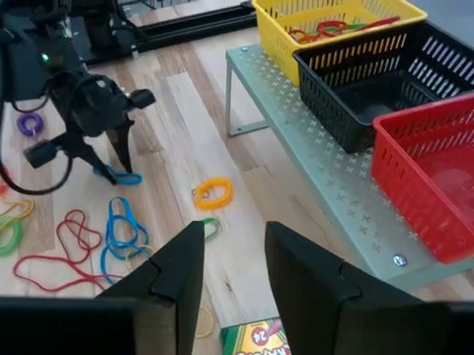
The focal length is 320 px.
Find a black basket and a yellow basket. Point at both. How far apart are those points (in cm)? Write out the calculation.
Black basket: at (389, 70), depth ≈ 36.0 cm
Yellow basket: at (284, 15), depth ≈ 39.0 cm
Gap in the image plane ≈ 13.6 cm
Depth gap = 39.0 - 36.0 = 3.0 cm
Total distance = sqrt(gap in the image plane^2 + depth gap^2) = sqrt(13.6^2 + 3.0^2) = 13.9 cm
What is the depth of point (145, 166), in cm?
48.2
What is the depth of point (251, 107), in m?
0.549
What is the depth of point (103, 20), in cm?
61.5
